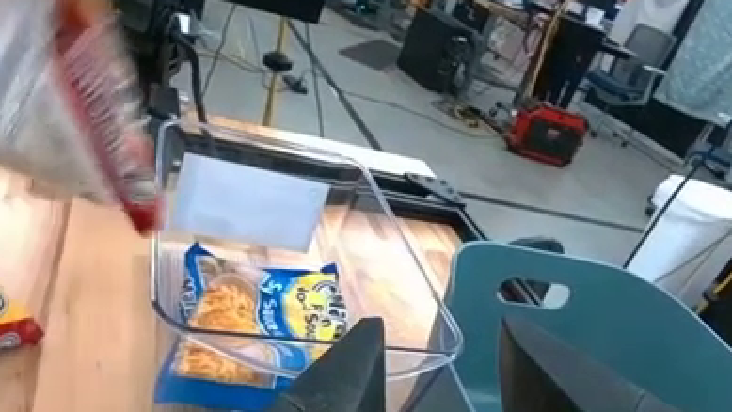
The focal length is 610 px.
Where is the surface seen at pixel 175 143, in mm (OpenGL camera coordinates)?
(-137, 44, -446)

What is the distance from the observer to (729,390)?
1.181ft

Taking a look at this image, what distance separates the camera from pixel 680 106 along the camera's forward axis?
5.01 meters

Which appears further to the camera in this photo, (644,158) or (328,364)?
(644,158)

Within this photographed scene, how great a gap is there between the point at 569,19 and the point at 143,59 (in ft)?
12.10

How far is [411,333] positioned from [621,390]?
296 mm

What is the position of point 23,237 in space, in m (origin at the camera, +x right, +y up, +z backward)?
(-0.238, -0.023, -0.431)

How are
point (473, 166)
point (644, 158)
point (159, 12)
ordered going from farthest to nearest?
point (644, 158) > point (473, 166) > point (159, 12)

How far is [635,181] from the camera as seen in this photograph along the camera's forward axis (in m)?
4.29

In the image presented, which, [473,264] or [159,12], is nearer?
[473,264]

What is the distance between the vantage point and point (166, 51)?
0.52m

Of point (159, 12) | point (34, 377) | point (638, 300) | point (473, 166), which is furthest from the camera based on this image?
point (473, 166)

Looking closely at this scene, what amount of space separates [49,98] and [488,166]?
3.34 metres

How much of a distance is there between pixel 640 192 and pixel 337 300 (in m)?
4.18

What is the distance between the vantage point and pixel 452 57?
4.25 meters

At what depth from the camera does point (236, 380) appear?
0.33 m

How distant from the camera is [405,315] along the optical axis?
0.37 metres

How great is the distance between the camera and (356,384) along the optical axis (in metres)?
0.08

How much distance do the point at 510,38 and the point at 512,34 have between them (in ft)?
0.09

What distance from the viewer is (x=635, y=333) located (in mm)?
423

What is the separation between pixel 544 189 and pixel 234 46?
1947mm

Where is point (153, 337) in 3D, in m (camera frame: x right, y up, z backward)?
(-0.135, -0.084, -0.388)

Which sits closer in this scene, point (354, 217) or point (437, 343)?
point (437, 343)
